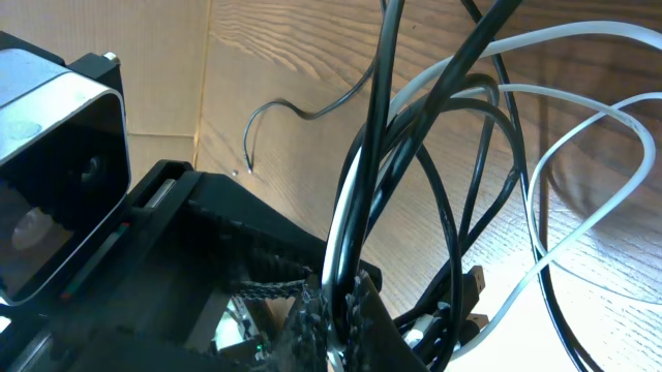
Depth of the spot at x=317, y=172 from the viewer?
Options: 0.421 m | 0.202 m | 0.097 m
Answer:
0.421 m
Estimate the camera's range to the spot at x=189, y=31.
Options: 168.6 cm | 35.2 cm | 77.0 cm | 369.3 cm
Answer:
77.0 cm
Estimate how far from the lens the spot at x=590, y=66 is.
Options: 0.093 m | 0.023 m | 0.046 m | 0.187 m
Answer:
0.187 m
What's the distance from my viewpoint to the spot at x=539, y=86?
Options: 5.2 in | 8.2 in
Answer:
8.2 in
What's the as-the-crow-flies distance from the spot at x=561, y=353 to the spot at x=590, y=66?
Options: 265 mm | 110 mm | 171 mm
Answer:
171 mm
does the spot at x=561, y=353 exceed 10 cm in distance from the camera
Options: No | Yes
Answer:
Yes
